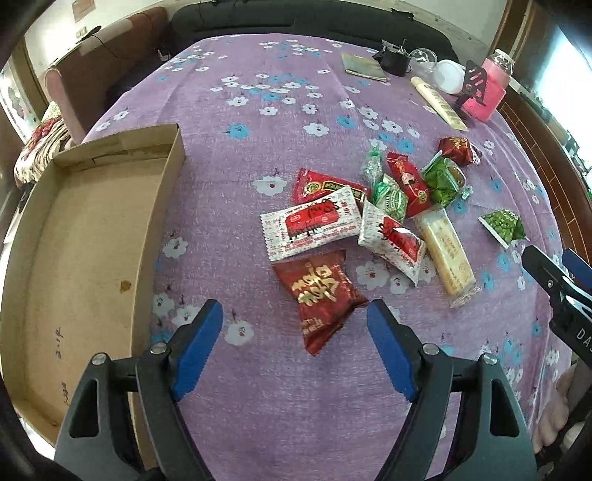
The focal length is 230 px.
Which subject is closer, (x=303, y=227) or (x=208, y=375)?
(x=208, y=375)

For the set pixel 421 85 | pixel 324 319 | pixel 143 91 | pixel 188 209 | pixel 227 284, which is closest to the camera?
pixel 324 319

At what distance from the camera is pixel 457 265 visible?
161 millimetres

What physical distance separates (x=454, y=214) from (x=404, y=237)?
105 millimetres

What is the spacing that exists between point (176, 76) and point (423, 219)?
439 millimetres

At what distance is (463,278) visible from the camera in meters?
0.157

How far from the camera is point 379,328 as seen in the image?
96mm

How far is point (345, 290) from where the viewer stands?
126 mm

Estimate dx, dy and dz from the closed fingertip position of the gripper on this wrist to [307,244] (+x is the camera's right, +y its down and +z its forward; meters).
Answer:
(0.010, -0.034, 0.032)

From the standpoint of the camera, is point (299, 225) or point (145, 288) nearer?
point (145, 288)

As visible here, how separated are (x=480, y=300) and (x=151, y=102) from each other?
48.5 centimetres

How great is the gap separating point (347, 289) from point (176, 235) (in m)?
0.135

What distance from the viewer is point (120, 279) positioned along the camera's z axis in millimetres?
141

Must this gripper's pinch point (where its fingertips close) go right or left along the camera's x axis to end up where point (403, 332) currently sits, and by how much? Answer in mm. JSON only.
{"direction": "right", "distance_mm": 46}

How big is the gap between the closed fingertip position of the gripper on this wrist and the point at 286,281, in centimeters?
1.4

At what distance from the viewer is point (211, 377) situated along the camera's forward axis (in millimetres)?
125

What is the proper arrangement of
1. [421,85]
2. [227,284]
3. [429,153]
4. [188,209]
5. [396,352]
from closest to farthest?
[396,352] → [227,284] → [188,209] → [429,153] → [421,85]

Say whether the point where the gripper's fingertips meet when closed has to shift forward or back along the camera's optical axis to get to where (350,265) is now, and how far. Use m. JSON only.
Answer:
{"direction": "forward", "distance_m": 0.036}

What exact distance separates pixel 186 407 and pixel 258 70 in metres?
0.444

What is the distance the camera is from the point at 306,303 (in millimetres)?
124

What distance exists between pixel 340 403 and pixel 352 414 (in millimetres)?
13

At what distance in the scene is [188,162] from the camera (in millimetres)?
199

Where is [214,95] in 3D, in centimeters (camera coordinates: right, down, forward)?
(-11.0, -20.6, 25.3)

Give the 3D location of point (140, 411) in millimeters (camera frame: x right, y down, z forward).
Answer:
(-100, 109, 92)

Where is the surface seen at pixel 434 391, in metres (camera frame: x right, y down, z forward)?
(0.043, 0.045, 0.049)

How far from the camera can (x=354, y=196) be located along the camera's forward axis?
171 mm

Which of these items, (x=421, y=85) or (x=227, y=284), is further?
(x=421, y=85)
